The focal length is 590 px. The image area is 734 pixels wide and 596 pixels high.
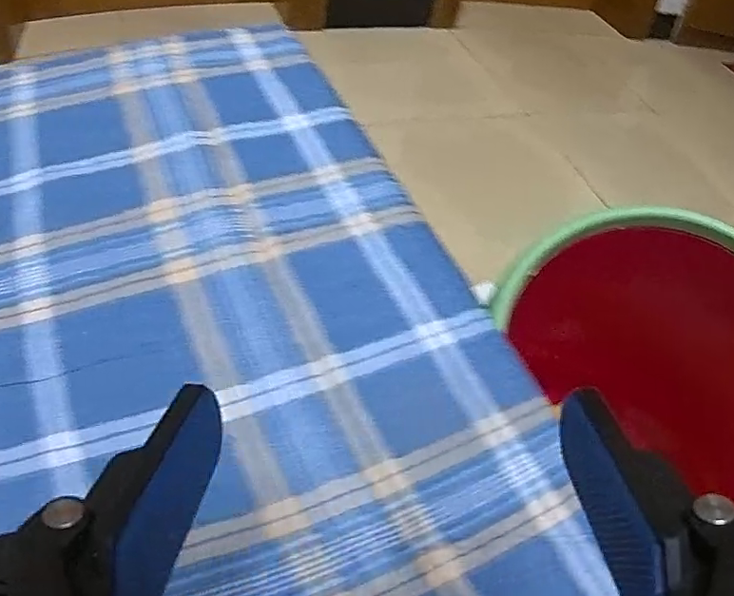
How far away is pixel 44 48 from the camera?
52.64 inches

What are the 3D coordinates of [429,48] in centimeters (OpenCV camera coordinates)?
(17.8, -72.6, 158.8)

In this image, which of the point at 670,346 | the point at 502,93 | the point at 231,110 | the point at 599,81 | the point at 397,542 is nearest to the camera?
the point at 397,542

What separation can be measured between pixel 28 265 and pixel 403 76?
4.508 feet

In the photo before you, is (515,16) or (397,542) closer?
(397,542)

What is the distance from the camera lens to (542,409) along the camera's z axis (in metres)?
0.228

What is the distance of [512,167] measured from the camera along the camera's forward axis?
1281mm

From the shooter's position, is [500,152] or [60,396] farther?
[500,152]

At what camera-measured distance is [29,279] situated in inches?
9.00

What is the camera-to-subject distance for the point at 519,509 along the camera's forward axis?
0.656 feet

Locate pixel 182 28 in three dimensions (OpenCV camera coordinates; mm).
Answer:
(-530, -741, 1460)

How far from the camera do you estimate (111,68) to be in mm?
331

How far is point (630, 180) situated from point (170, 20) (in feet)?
4.399

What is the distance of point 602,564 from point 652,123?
168.5 centimetres

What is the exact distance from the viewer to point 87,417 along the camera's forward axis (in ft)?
0.648

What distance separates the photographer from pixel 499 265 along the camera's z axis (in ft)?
3.538

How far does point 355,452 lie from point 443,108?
1.306 m

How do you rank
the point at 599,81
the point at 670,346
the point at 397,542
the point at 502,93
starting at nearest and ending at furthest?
the point at 397,542, the point at 670,346, the point at 502,93, the point at 599,81

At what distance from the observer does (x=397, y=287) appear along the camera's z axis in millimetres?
256

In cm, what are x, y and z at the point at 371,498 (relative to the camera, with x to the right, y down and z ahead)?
(0.1, 7.0, 19.7)

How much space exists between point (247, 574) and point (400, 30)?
1.706 metres

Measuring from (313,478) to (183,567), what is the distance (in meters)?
0.056
